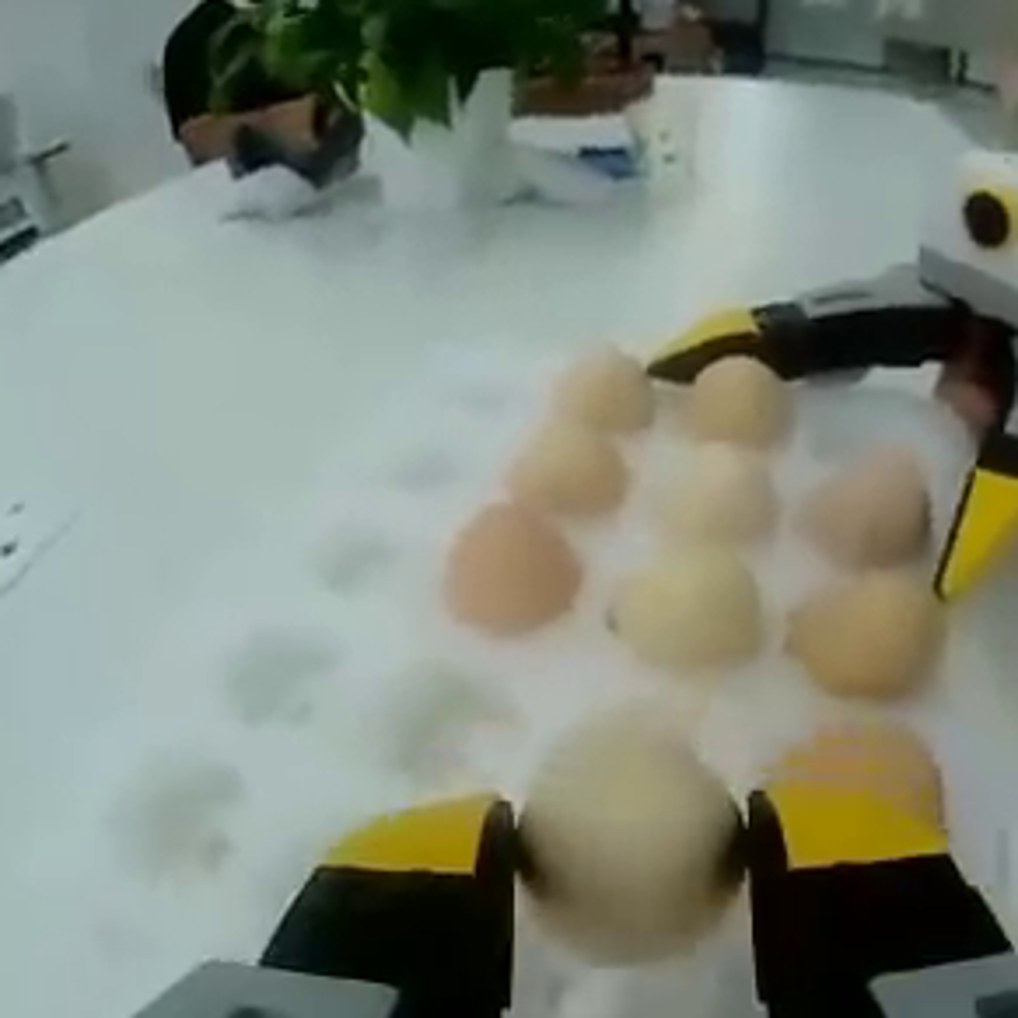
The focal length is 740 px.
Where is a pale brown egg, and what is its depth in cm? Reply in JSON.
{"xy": [736, 404], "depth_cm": 27.8}
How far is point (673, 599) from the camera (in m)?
0.201
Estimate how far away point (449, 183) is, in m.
0.654
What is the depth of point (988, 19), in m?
4.477
